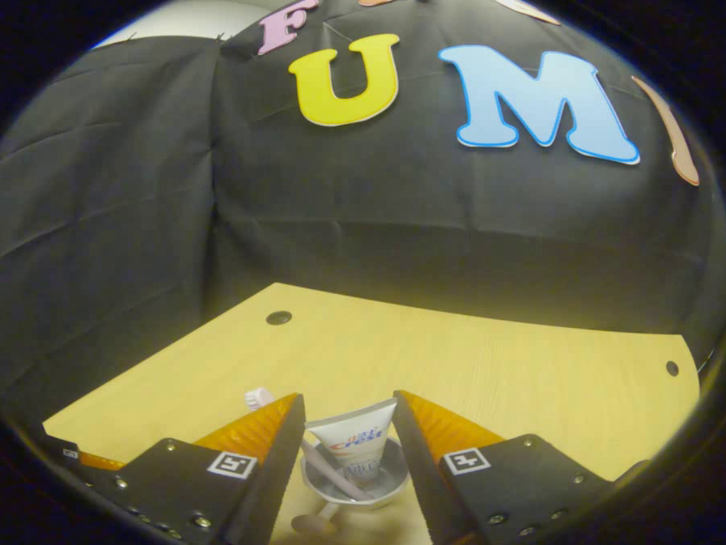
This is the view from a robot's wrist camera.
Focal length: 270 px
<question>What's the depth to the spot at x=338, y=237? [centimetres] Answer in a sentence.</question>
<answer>In camera coordinates, the spot at x=338, y=237 has a depth of 59.9 centimetres.</answer>
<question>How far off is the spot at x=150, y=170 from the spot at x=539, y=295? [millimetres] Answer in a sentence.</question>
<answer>The Euclidean distance from the spot at x=539, y=295 to the spot at x=150, y=170 measures 1115 millimetres.</answer>
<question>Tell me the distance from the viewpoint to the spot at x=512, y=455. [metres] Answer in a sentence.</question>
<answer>From the viewpoint of this photo, the spot at x=512, y=455 is 0.055 metres away.</answer>
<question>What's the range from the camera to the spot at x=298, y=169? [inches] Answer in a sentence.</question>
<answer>From where the picture was taken, the spot at x=298, y=169 is about 23.5 inches away.</answer>
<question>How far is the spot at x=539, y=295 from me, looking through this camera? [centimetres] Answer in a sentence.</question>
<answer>The spot at x=539, y=295 is at a depth of 40.9 centimetres.</answer>
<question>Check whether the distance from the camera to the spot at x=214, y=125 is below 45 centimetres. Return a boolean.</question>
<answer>False</answer>
